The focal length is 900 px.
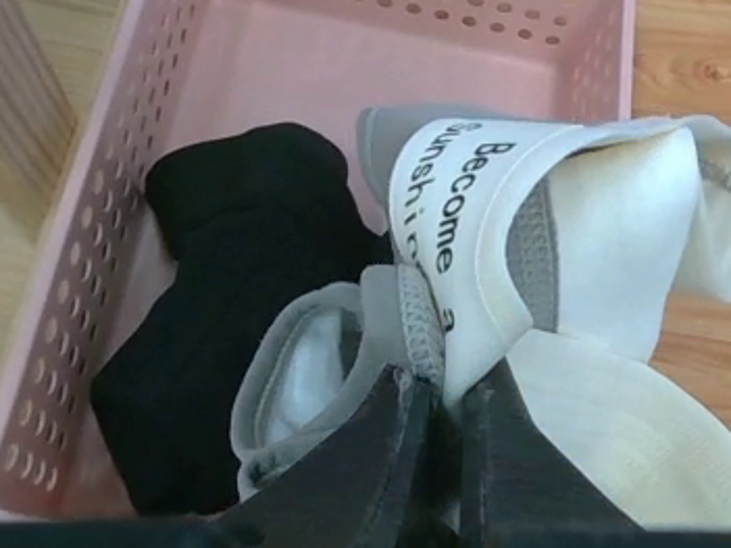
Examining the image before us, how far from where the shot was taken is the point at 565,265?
148 mm

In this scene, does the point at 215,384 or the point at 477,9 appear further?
the point at 477,9

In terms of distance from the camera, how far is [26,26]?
30.5cm

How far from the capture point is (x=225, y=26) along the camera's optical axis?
1.514 ft

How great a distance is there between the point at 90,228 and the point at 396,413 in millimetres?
264

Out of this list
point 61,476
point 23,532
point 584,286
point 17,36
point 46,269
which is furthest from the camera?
point 61,476

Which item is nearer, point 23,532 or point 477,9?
point 23,532

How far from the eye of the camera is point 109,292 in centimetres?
38.6

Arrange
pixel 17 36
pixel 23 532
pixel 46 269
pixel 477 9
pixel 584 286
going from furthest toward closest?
1. pixel 477 9
2. pixel 46 269
3. pixel 17 36
4. pixel 584 286
5. pixel 23 532

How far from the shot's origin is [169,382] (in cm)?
34.2

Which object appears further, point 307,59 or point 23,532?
point 307,59

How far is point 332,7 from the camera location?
463 mm

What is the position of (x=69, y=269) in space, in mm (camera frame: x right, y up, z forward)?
(-104, 2, 338)

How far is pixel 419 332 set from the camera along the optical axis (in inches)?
5.20

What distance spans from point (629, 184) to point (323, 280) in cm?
21.9

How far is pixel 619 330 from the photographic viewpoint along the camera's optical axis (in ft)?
0.507

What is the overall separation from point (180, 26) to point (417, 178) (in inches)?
12.38

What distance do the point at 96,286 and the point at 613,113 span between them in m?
0.226

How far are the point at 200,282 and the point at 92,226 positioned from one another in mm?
48

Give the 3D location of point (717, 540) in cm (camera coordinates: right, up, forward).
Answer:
(1.3, -1.0, 3.2)

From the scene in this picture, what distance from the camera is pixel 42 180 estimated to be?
34.7 centimetres

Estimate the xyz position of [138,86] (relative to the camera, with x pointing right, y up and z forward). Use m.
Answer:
(-0.091, 0.077, 0.381)

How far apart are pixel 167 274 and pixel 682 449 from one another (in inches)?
11.98
